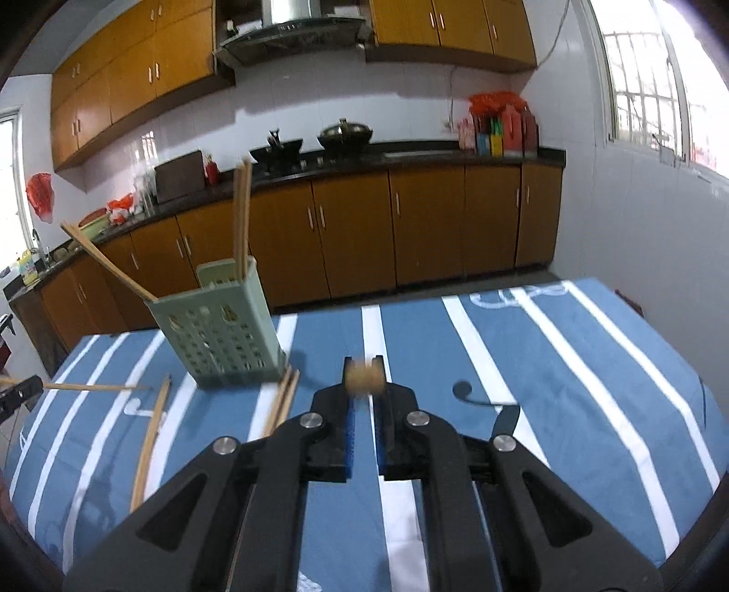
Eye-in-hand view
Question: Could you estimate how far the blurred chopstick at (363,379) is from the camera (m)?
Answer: 0.11m

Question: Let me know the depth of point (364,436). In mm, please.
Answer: 255mm

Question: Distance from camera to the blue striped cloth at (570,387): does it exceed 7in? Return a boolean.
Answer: true

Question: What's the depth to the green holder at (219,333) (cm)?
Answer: 28cm

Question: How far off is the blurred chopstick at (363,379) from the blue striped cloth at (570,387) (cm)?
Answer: 30cm

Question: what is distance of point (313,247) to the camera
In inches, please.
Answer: 57in

